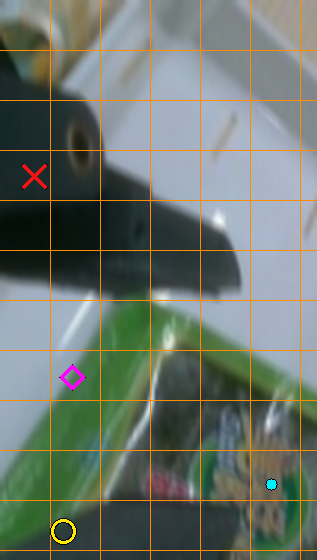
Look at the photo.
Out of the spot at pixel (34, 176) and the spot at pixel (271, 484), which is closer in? The spot at pixel (34, 176).
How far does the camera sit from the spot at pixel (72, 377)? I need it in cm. 25.4 cm.
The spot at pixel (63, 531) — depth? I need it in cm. 8.7 cm.
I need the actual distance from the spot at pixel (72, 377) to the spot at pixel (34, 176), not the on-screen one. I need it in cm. 19.8 cm.
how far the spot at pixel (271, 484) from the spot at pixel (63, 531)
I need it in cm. 17.0 cm.
